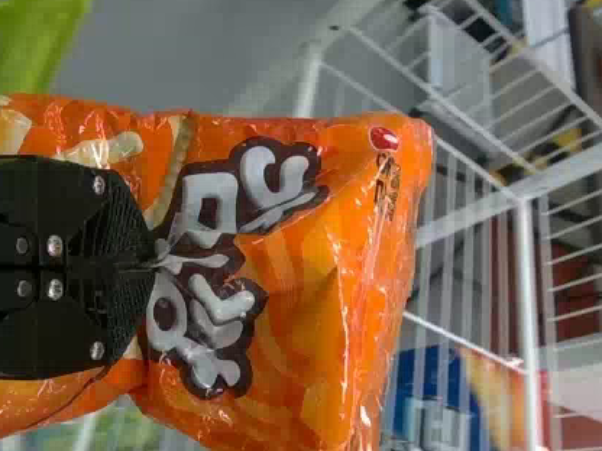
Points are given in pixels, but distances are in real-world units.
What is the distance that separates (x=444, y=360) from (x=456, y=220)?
0.663ft

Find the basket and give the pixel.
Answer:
(49, 20)

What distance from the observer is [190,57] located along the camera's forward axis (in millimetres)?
1644

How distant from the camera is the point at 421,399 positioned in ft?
1.455

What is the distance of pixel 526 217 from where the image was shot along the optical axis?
0.529 m

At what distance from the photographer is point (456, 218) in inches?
23.68

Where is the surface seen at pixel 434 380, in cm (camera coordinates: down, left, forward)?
(12.7, -10.9, 45.0)

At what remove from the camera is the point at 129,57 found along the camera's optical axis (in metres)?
1.515

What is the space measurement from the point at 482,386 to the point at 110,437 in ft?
1.647

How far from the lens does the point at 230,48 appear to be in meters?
1.754

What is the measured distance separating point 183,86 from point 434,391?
52.05 inches

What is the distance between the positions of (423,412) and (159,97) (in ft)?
4.183

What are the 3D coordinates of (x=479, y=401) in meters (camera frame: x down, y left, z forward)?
(0.138, -0.140, 0.428)

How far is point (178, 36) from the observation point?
1.645 metres

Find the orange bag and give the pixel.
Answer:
(295,356)

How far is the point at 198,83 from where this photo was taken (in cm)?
162.8
